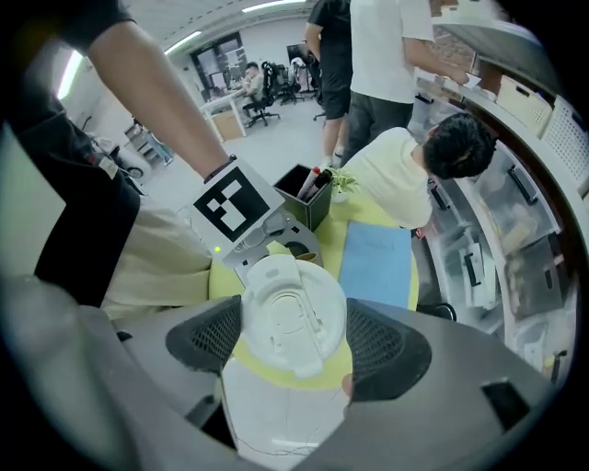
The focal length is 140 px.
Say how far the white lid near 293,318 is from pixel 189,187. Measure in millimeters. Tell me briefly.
~2289 mm

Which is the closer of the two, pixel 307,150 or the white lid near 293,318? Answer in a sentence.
It's the white lid near 293,318.

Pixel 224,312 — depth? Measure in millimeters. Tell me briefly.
Close to 72 mm.

